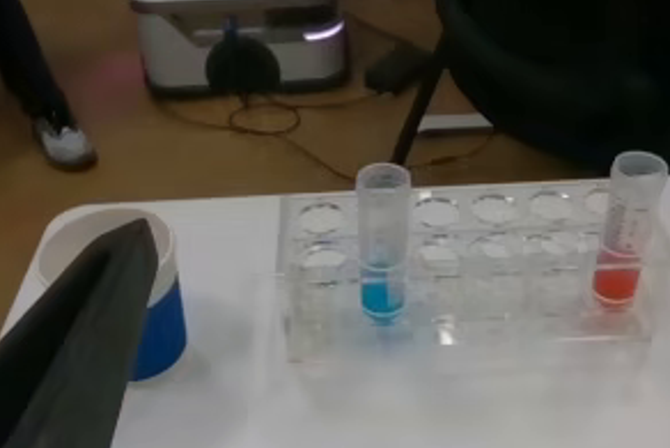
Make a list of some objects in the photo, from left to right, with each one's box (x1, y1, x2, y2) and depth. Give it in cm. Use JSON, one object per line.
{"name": "blue and white cup", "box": [34, 207, 188, 381], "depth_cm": 44.4}
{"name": "clear plastic test tube", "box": [356, 163, 411, 324], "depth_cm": 40.5}
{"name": "clear plastic test tube", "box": [592, 152, 668, 310], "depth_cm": 40.8}

